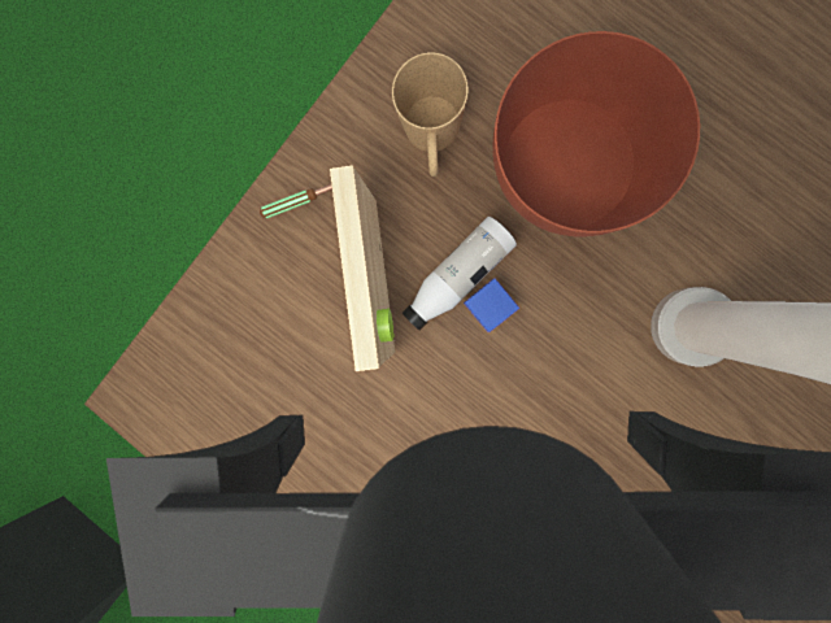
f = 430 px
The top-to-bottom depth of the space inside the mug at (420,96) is 78 millimeters.
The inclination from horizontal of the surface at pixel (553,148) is 0 degrees.
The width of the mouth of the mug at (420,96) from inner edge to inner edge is 74 millimeters.
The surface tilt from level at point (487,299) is 0 degrees.
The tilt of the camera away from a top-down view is 4 degrees.
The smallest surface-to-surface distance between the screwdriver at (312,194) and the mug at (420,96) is 93 millimeters.
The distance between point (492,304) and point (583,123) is 240 millimeters.
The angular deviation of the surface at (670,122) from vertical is 8 degrees.
